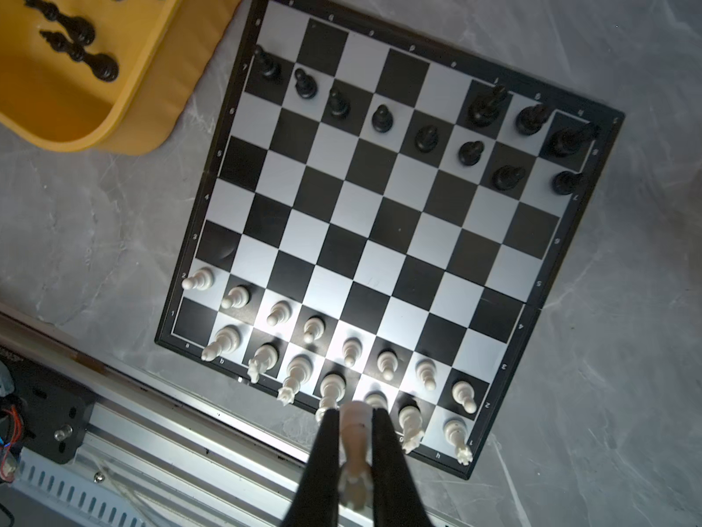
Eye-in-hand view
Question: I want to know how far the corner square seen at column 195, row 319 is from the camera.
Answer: Somewhere near 0.249 metres.

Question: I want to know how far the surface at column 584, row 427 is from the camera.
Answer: Somewhere near 0.244 metres.

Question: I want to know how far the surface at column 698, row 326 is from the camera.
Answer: Somewhere near 0.228 metres.

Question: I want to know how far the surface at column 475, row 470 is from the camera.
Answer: Somewhere near 0.257 metres.

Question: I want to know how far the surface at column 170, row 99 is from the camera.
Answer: Somewhere near 0.222 metres.

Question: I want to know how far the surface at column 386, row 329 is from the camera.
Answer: Somewhere near 0.234 metres.

